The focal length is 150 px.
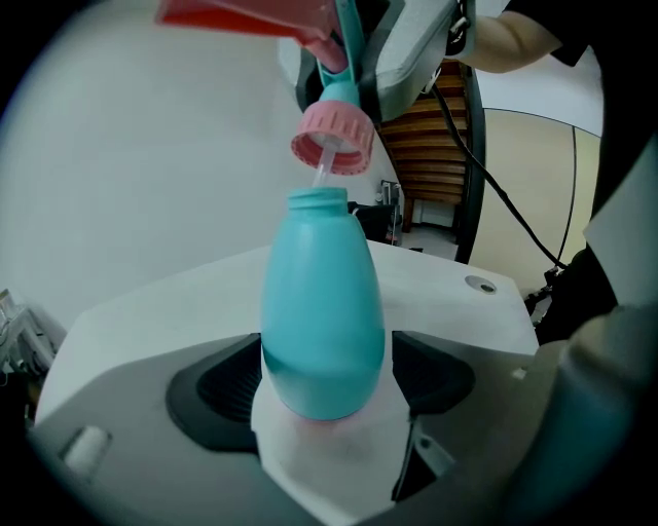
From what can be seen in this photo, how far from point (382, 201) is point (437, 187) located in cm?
121.2

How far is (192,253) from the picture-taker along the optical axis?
0.760m

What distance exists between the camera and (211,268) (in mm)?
291

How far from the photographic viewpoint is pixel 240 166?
0.828 meters

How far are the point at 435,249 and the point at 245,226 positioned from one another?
2824 mm

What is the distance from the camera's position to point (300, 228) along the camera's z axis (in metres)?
0.060

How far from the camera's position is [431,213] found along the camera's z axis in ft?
10.954

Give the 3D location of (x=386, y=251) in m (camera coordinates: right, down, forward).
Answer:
(0.144, -0.020, 0.385)

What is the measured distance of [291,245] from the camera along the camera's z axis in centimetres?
6.0

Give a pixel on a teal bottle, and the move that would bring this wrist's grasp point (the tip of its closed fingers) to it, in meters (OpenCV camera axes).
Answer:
(323, 307), offset (-0.010, -0.035, -0.054)

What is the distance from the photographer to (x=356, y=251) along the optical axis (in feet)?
0.200

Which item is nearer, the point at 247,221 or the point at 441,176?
the point at 247,221

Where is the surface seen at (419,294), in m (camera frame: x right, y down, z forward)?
(0.134, 0.053, 0.209)

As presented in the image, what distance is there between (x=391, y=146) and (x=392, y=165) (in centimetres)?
35.4

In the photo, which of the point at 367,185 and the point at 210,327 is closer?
the point at 210,327

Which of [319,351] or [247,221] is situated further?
[247,221]

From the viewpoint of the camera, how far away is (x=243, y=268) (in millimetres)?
292

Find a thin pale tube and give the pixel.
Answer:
(321, 172)

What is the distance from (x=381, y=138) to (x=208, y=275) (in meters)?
2.647
